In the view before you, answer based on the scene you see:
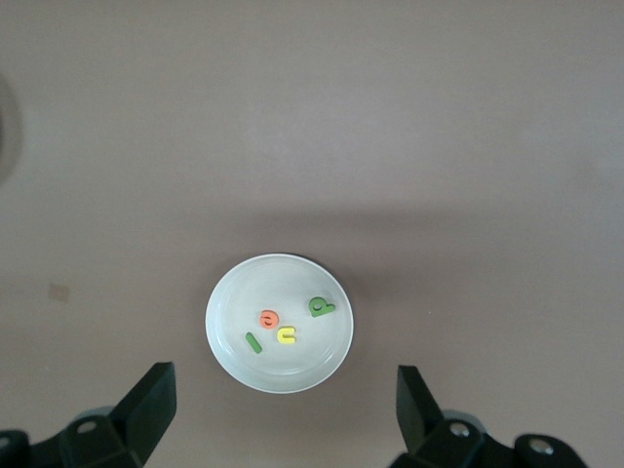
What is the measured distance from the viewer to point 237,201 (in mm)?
503

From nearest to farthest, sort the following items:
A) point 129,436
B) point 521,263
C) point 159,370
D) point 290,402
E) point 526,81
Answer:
point 129,436 → point 159,370 → point 526,81 → point 521,263 → point 290,402

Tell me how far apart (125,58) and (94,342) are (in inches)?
15.69

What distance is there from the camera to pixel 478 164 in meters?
0.482

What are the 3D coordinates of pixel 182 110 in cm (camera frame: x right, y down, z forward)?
(-17.0, -16.2, 48.6)

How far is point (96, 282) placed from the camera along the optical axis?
532 millimetres

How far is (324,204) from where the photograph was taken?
49.9cm

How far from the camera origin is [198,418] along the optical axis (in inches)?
22.08

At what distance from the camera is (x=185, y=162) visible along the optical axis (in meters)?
0.497

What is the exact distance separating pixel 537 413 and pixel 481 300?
192 mm

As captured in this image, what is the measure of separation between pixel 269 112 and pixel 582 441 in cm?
63.5

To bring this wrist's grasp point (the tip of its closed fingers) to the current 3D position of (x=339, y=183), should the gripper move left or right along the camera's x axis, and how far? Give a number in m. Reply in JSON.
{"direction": "right", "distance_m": 0.044}

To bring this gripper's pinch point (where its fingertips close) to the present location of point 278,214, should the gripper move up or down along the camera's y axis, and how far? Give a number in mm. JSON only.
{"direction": "up", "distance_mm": 88}

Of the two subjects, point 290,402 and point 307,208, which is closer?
point 307,208

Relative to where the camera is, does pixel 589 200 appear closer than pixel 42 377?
Yes

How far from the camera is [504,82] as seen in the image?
0.464 m

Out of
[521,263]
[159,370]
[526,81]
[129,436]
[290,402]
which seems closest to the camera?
[129,436]

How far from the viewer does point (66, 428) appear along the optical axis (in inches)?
4.08

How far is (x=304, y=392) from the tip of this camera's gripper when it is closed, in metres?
0.417

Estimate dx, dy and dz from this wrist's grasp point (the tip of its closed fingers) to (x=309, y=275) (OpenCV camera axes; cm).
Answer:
(0.4, -0.6, 34.6)

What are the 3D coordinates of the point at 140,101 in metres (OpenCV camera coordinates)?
(-0.225, -0.174, 0.487)

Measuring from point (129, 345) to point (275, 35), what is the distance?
472mm

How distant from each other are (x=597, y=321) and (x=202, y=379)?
55.9 centimetres

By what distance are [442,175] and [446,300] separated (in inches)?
6.64

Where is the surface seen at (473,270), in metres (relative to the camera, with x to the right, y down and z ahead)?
(0.213, 0.047, 0.505)

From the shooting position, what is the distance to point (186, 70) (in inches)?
18.80

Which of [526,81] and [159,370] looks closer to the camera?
[159,370]
